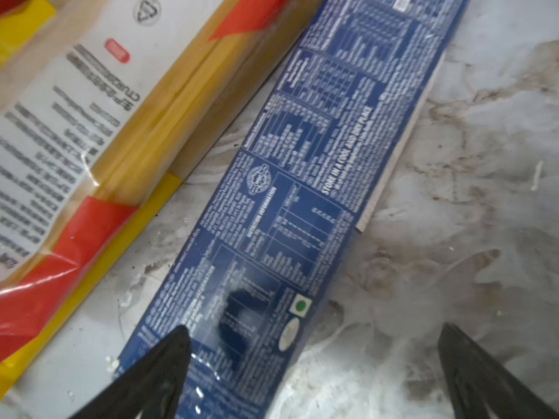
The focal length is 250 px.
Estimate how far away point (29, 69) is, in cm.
9.3
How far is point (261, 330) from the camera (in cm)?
10.9
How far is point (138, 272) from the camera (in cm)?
14.9
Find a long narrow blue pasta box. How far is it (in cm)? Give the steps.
Position in the image: (244, 285)
Edges: (241, 146), (361, 214)
Span in the image = sqrt((361 - 241)**2 + (214 - 146)**2) = 138 px
Physical span ~ 6.5 cm
Depth = focal length * physical span / span in the image = 250 * 6.5 / 138 = 11.8 cm
